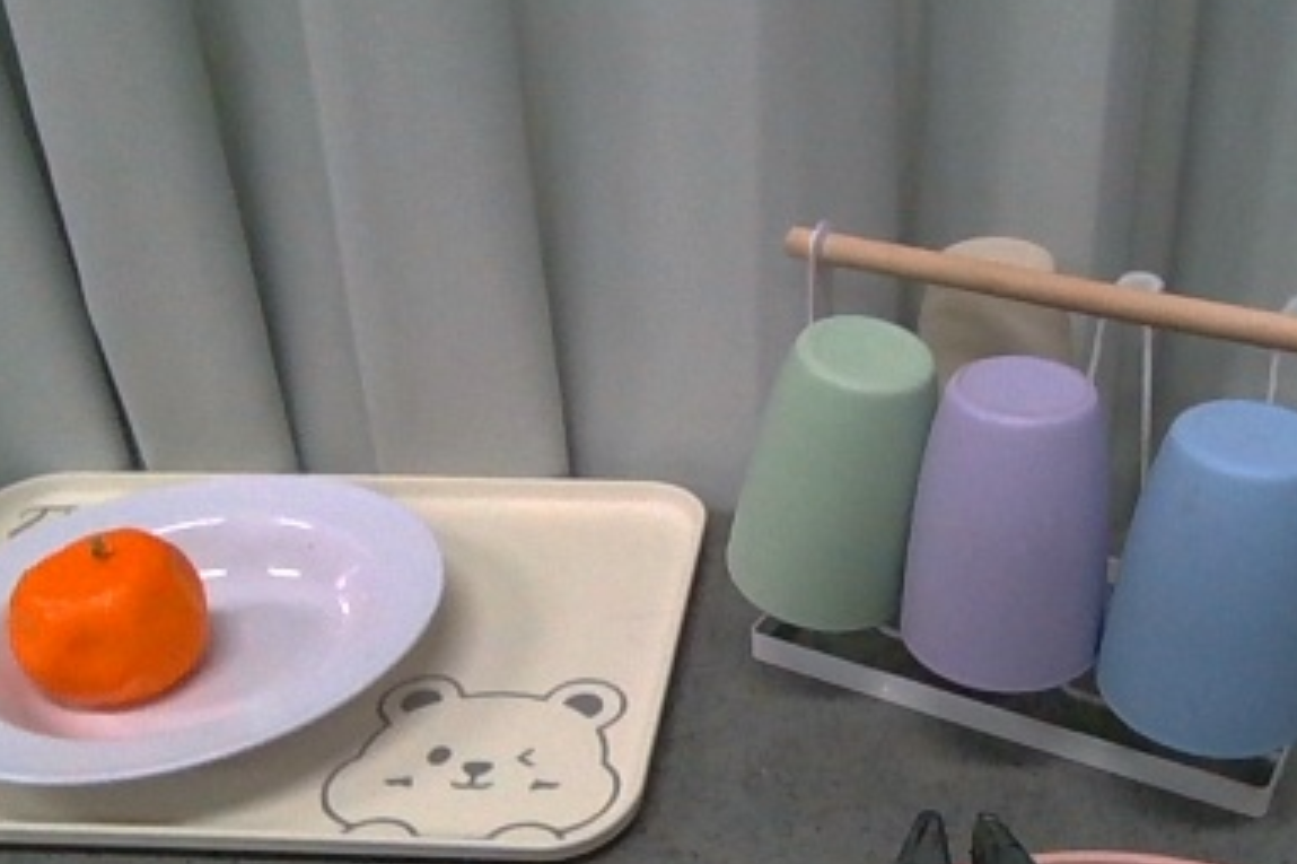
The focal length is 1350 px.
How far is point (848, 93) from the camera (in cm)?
61.1
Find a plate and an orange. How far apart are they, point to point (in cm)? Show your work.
Plate: at (323, 577), depth ≈ 64.6 cm
Orange: at (106, 614), depth ≈ 54.1 cm
Gap in the image plane ≈ 5.2 cm
Depth gap = 64.6 − 54.1 = 10.5 cm
Total distance = √(gap in the image plane² + depth gap²) = √(5.2² + 10.5²) = 11.7 cm
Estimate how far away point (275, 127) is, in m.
0.63
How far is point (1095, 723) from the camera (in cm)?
53.3
